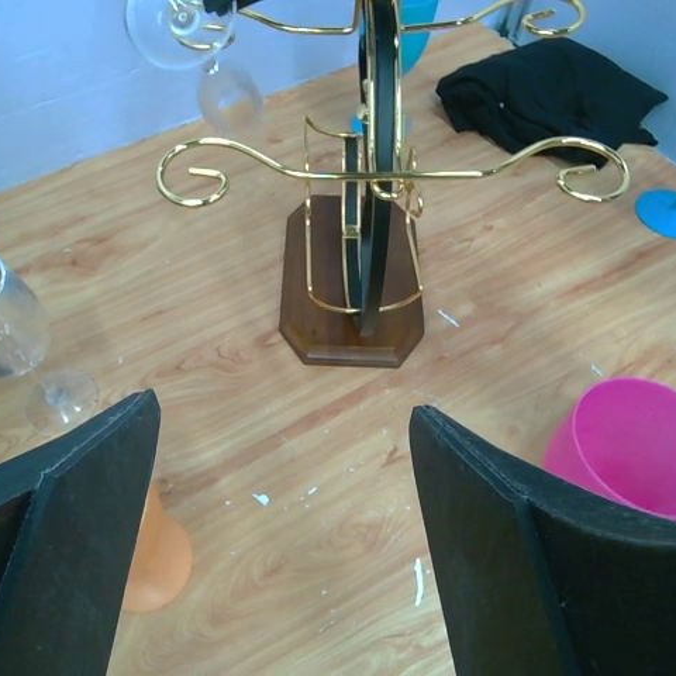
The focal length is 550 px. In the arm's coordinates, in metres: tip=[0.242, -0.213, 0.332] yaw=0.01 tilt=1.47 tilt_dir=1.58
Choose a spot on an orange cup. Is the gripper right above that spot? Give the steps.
Orange cup: pixel (155, 556)
Going straight down, the gripper lands at: (292, 605)
Gap right in the picture ≈ -0.109 m
Gap up in the picture ≈ 0.033 m
Picture right, in the arm's axes = (cos(yaw), sin(yaw)) = (cos(0.01), sin(0.01)) = (1.000, 0.010)
Picture up, in the arm's axes = (-sin(yaw), cos(yaw)) = (-0.010, 1.000)
Move = gap right × picture right + gap up × picture up = -0.109 × (1.000, 0.010) + 0.033 × (-0.010, 1.000) = (-0.109, 0.032) m
Goal = tip + move = (0.242, -0.213) + (-0.109, 0.032) = (0.133, -0.181) m
Length of the move = √((-0.109)² + 0.032²) = 0.114 m
Lined up (within 0.02 m)? 0.114 ≥ 0.02, so no
